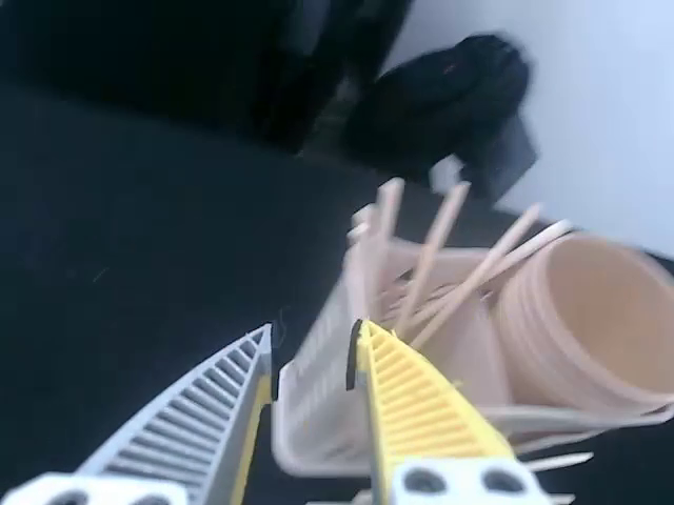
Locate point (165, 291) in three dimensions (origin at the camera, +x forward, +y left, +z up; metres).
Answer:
(0.334, 0.111, -0.032)

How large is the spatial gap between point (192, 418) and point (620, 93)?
890mm

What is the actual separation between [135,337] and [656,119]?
30.98 inches

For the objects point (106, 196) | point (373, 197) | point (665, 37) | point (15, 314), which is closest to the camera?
point (15, 314)

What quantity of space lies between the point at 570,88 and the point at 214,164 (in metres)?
0.725

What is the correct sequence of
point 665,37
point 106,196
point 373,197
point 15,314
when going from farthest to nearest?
point 665,37, point 373,197, point 106,196, point 15,314

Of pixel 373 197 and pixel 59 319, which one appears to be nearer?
pixel 59 319

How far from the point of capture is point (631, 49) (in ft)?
2.449

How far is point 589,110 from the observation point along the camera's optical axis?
0.826m

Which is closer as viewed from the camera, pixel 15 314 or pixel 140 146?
pixel 15 314

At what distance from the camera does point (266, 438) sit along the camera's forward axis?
301mm

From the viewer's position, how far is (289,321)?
0.349 meters

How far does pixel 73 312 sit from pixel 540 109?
0.885 m

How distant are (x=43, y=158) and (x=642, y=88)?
813mm

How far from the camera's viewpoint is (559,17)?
85.9 centimetres

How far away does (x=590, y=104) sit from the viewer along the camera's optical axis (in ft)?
2.701

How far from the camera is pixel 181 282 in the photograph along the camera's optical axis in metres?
0.341

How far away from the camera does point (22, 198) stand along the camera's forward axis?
0.340 meters

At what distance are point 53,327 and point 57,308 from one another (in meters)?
0.013

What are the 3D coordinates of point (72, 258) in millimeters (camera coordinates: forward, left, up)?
(327, 172, -8)

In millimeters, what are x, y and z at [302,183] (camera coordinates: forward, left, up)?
(426, 20, 56)

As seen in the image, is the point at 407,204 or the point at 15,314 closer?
the point at 15,314

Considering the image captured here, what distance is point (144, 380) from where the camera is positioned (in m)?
0.298
